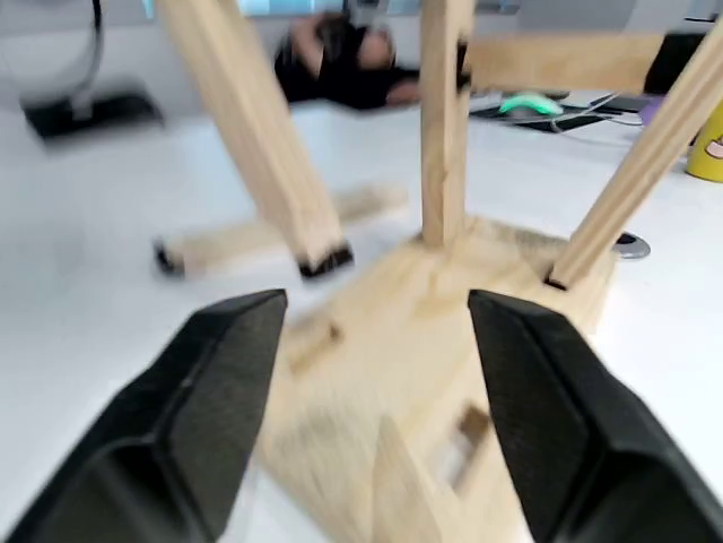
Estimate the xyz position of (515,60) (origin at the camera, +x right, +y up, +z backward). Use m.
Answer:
(0.079, 0.120, -0.181)

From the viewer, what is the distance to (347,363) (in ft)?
0.567

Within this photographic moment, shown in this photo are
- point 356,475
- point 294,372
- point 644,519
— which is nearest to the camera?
point 644,519

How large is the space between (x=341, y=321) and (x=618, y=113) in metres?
0.866

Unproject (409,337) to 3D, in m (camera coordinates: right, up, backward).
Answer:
(0.024, -0.027, -0.186)

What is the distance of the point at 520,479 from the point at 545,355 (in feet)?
0.089

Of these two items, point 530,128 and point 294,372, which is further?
point 530,128

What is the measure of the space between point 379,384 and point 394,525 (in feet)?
0.190

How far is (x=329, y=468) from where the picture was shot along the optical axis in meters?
0.131

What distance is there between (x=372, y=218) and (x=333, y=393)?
8.81 inches

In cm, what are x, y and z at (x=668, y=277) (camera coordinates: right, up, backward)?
(22.2, 0.8, -25.2)

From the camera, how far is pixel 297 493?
0.130 metres

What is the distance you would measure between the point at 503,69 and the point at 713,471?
0.213 m

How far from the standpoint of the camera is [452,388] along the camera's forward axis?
158mm

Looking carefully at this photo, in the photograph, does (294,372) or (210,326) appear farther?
(294,372)

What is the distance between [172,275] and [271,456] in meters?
0.204

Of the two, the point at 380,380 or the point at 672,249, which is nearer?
the point at 380,380

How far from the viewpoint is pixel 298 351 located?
18.2 centimetres

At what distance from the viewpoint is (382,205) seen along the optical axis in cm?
35.0

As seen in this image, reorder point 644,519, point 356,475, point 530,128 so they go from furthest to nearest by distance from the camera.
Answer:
point 530,128 > point 356,475 > point 644,519

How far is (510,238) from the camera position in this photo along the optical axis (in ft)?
0.864

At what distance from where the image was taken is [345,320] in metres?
0.199

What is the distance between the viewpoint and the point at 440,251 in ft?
0.836
